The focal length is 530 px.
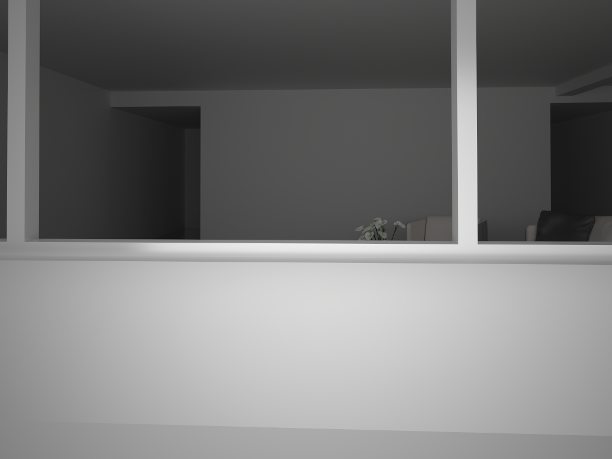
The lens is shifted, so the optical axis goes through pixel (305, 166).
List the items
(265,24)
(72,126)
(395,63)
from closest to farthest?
(265,24)
(395,63)
(72,126)

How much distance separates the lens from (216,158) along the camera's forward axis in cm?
801

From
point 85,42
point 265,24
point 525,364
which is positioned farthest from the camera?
point 85,42

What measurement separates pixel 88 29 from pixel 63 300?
9.34ft

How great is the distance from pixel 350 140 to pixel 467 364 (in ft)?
18.3

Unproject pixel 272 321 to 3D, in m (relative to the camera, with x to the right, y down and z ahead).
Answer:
(-0.16, 0.75, 2.55)

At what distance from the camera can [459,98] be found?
2.20 m

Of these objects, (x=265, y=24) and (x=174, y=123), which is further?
(x=174, y=123)

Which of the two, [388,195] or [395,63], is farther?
[388,195]

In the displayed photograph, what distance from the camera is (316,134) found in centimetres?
793

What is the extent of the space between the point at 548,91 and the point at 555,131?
3.57 meters

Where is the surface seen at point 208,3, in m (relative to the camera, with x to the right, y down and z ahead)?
(-0.73, -1.22, 3.94)

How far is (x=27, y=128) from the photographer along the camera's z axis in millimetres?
2328

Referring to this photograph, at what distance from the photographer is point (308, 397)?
2.54 meters

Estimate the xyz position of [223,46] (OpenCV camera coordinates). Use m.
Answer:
(-0.82, -1.20, 5.25)

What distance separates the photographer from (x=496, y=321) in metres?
2.49

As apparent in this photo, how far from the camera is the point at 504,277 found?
8.17 ft

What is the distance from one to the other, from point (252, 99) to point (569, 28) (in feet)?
15.1

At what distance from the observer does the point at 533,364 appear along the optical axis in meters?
2.48

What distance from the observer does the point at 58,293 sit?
2613mm

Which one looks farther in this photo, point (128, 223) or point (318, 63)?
point (128, 223)

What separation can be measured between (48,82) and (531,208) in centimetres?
676

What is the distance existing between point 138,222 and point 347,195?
386cm
